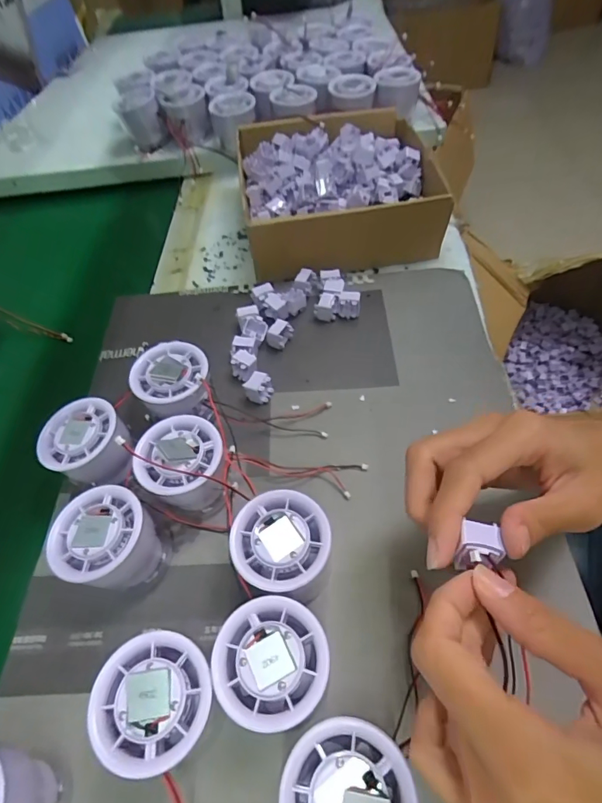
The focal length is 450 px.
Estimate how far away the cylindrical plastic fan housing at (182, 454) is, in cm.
31.0
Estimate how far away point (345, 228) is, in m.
0.465
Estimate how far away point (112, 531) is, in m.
0.258
